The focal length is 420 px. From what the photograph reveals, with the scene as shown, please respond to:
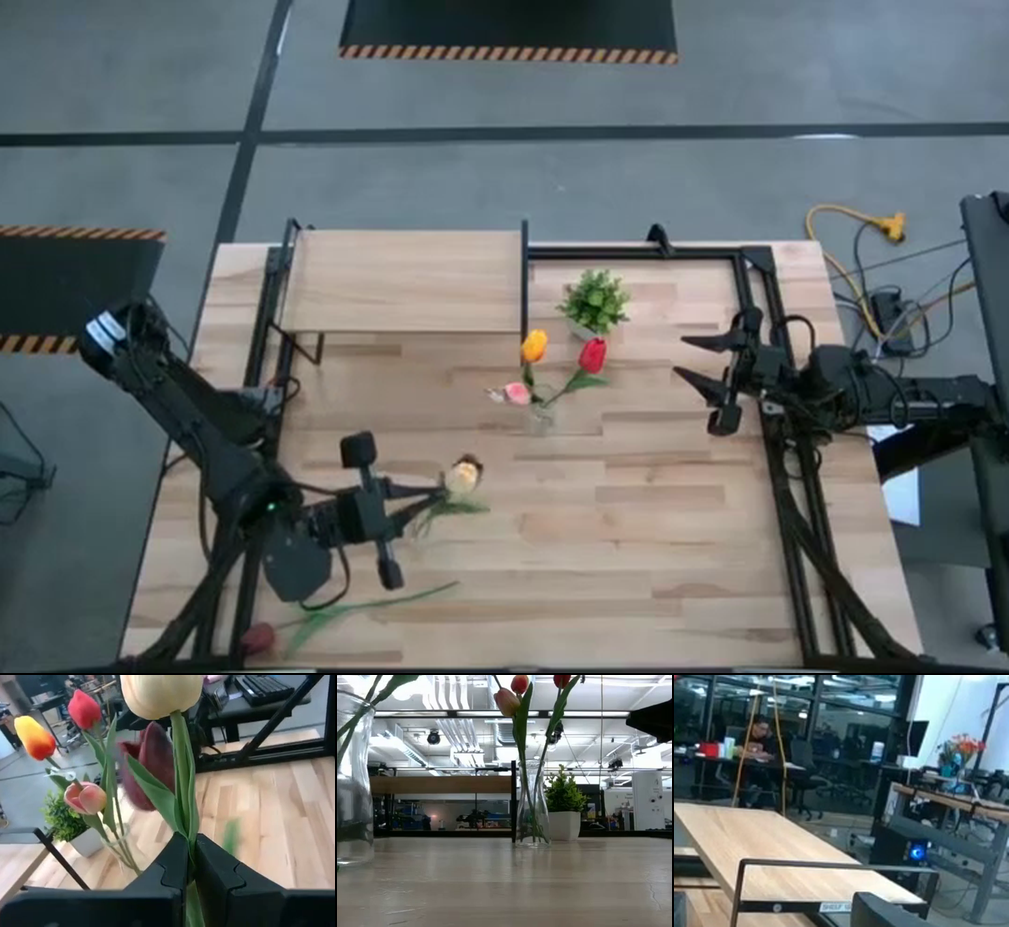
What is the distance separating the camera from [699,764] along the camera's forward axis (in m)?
3.570

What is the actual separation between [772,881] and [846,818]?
470.6 centimetres

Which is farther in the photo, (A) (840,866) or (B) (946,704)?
(B) (946,704)

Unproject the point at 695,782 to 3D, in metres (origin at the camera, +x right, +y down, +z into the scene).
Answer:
(-1.269, -0.171, 3.579)

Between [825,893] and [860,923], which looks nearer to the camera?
[860,923]

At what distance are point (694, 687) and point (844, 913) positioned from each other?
469.8 centimetres

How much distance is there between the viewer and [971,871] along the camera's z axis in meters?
3.436

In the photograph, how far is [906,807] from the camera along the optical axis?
3.939 meters

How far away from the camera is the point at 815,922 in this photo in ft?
2.221

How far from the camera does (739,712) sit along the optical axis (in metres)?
4.805

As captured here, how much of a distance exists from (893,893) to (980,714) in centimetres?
565.6

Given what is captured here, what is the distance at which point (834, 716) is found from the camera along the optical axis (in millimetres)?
5314

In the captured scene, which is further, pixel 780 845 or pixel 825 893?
pixel 780 845

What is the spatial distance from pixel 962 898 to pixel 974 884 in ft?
0.605

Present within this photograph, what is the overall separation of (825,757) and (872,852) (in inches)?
66.65

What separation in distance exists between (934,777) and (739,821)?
338.6cm

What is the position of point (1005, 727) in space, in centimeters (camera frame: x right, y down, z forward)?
(141.9, -63.6, 429.6)

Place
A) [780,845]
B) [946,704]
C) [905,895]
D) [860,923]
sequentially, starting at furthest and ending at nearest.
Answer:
[946,704] > [780,845] > [905,895] > [860,923]

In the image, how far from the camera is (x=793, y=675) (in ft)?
16.464

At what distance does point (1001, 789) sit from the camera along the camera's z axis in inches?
151.46

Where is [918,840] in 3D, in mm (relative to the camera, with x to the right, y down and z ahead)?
(590, 319, 3605)

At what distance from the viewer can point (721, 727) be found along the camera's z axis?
4.738 m

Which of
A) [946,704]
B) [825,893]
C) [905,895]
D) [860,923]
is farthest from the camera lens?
[946,704]
